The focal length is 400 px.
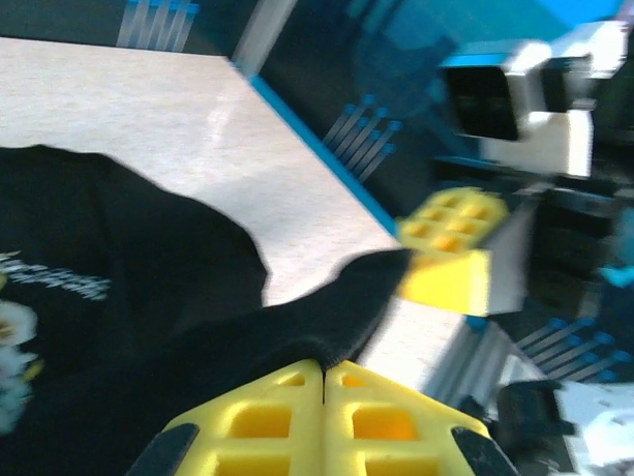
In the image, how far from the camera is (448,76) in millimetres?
198

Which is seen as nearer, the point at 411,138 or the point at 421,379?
the point at 421,379

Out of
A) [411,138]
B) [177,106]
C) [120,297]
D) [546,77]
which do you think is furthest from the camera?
[411,138]

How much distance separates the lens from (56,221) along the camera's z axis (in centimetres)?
38.3

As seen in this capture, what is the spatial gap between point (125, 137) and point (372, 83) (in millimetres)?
446

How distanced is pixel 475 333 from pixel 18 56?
80.2 cm

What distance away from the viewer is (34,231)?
1.151ft

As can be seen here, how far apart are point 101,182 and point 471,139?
1.843 ft

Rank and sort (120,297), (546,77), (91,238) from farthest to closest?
(91,238)
(120,297)
(546,77)

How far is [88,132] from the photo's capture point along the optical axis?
498 millimetres

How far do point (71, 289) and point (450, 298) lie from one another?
29.1 cm

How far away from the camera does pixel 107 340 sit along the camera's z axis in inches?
12.51

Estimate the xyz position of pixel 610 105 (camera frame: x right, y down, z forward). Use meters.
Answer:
(0.163, -0.074, 0.220)

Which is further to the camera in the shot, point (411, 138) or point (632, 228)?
point (411, 138)

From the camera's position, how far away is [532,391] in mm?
422

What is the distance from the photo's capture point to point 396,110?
73.5 cm

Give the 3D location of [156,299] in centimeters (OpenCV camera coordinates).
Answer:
(-15.3, 5.9, 38.4)

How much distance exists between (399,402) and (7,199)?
1.378 feet

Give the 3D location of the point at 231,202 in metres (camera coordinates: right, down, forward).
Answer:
(-0.119, -0.050, 0.561)

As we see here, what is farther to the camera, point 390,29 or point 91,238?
point 390,29

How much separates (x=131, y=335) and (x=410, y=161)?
0.573 m

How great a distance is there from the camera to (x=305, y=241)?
596 millimetres

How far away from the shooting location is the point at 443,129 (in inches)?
27.53
